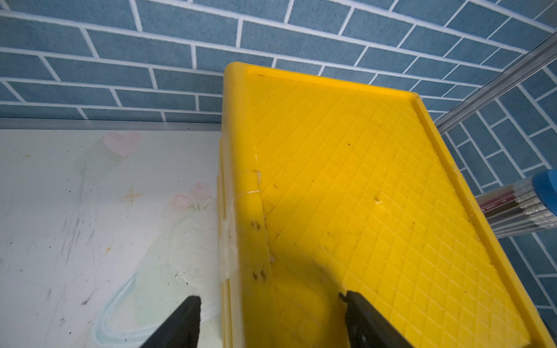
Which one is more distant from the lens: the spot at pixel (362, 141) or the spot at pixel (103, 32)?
the spot at pixel (103, 32)
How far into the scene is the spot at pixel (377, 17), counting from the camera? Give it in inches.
11.6 in
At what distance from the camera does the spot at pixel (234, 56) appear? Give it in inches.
11.8 in
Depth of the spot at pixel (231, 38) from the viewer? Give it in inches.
10.9 in
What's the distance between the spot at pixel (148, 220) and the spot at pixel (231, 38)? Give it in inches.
10.8 in
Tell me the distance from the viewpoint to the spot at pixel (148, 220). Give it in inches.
11.3 in
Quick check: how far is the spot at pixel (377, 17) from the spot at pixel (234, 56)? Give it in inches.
8.9 in
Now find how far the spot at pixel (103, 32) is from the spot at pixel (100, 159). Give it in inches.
6.4 in
